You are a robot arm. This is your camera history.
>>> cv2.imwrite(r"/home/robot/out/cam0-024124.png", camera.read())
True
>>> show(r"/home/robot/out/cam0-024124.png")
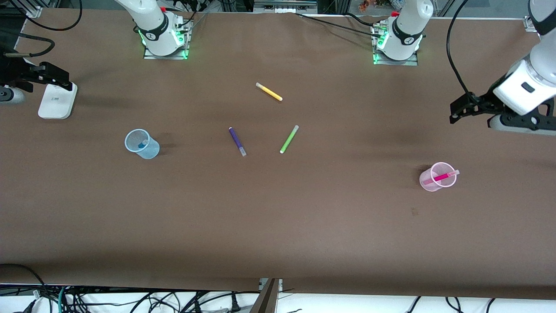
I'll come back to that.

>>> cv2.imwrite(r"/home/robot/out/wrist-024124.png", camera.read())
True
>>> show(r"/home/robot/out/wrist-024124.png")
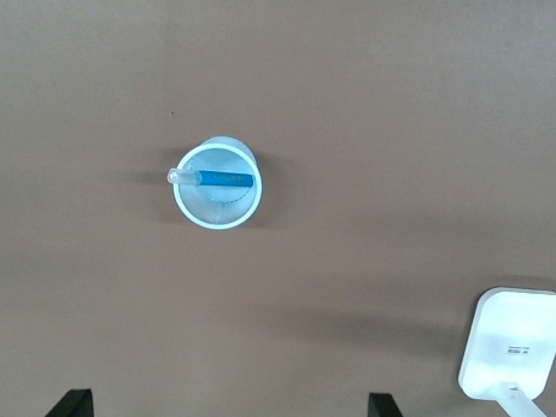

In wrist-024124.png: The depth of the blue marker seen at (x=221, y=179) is 0.541 meters.
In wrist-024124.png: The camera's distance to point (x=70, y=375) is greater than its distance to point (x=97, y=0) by 0.116 meters.
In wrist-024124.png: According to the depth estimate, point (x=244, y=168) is 0.556 meters from the camera.
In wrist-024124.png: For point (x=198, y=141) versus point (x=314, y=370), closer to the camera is point (x=198, y=141).
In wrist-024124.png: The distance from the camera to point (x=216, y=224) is 0.496 meters.
